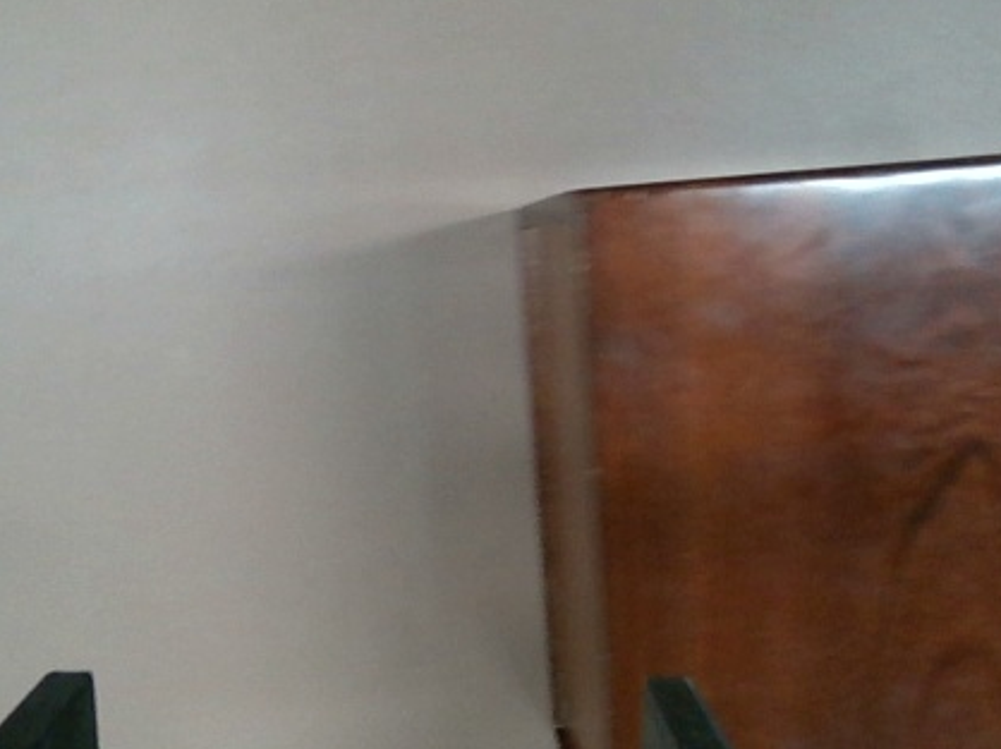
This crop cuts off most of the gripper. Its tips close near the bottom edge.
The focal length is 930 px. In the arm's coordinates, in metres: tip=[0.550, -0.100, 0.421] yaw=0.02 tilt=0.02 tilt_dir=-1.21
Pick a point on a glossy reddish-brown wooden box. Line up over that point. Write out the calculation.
Glossy reddish-brown wooden box: pixel (863, 412)
Going straight down, the gripper lands at: (407, 405)
Error right in the picture ≈ 0.190 m
Error up in the picture ≈ 0.022 m
Picture right, in the arm's axes = (cos(yaw), sin(yaw)) = (cos(0.02), sin(0.02)) = (1.000, 0.020)
Picture up, in the arm's axes = (-sin(yaw), cos(yaw)) = (-0.020, 1.000)
Move = error right * picture right + error up * picture up = 0.190 * (1.000, 0.020) + 0.022 * (-0.020, 1.000) = (0.190, 0.026) m
Target = tip + move = (0.550, -0.100) + (0.190, 0.026) = (0.740, -0.074) m
Length of the move = sqrt(0.190^2 + 0.026^2) = 0.192 m
Already lined up (within 0.02 m)? 0.192 >= 0.02, so no
